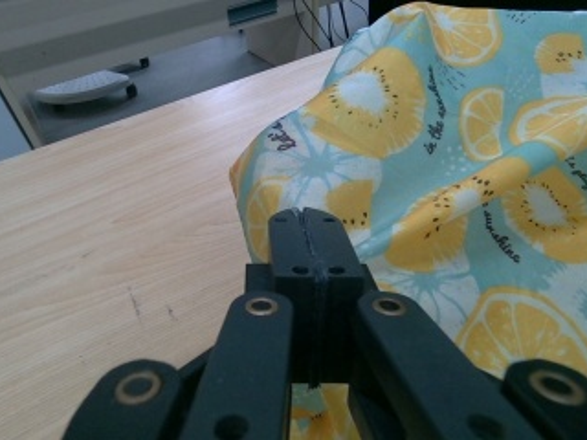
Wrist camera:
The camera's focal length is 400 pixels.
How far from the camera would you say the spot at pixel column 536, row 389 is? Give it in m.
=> Roughly 0.057 m from the viewpoint.
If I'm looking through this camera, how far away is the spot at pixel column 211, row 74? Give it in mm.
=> 1919 mm, roughly.
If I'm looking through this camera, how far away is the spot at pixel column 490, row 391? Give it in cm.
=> That's 5.4 cm.
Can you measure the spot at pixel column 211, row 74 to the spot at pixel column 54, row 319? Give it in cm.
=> Roughly 183.9 cm.
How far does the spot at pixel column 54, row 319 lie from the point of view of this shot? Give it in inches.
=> Approximately 10.7 in.
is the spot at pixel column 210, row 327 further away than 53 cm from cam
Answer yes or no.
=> no
